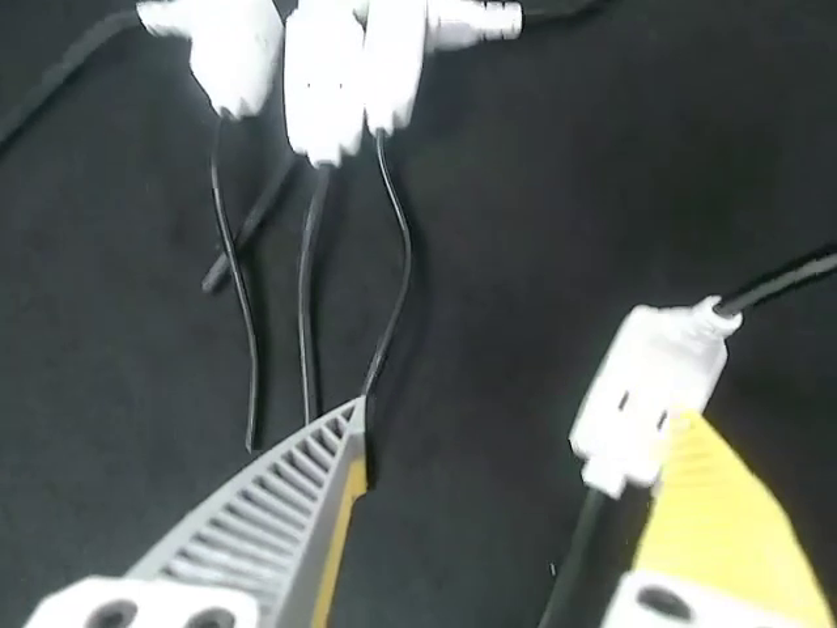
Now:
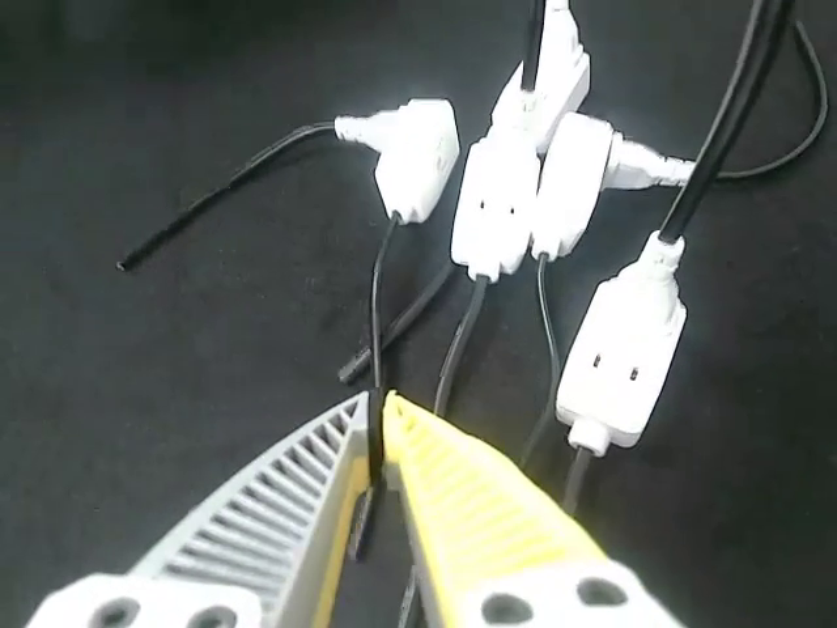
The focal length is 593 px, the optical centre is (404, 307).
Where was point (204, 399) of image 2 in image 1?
[70, 334]
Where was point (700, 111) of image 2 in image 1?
out of view
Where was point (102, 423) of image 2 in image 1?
out of view
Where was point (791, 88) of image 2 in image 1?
out of view
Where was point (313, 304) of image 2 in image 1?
[158, 216]
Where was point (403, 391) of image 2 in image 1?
[267, 291]
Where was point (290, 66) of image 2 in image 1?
out of view
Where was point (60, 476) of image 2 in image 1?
out of view
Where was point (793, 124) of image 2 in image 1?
out of view
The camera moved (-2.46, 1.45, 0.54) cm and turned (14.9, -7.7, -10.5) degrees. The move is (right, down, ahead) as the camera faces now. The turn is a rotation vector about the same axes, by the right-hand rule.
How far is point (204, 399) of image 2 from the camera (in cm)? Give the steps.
Match in image 1: (70, 334)
Lens distortion: small
Without the rotation = (70, 334) rotated by (-14.9, 7.7, 10.5) degrees = (146, 433)
Disparity in x = 146 - 204 = -58 px
Pixels from centre = 146 - 404 = -258 px
Depth = (focal length * move right - pixels from centre * move ahead) / disparity = (593 * (-2.46) - (-258) * 0.54) / (-58) = (-1458.78 - (-139.32)) / (-58) = -1319.46 / (-58) = 22.7 cm
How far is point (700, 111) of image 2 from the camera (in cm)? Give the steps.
Match in image 1: out of view, so can't triangulate
Estimated depth ≈ 26.4 cm
